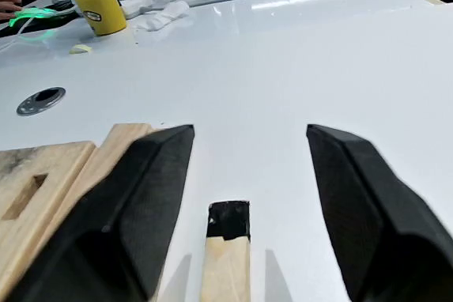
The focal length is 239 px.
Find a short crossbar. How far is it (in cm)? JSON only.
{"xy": [226, 259], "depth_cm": 12.4}
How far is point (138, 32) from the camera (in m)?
0.47
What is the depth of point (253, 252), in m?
0.14
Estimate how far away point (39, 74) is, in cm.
38.0
